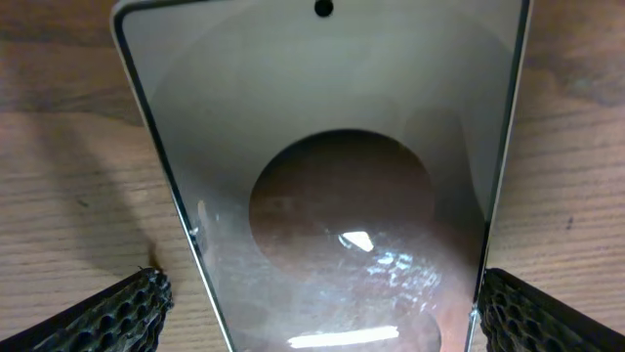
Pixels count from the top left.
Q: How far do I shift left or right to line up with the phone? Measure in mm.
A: 4 millimeters right
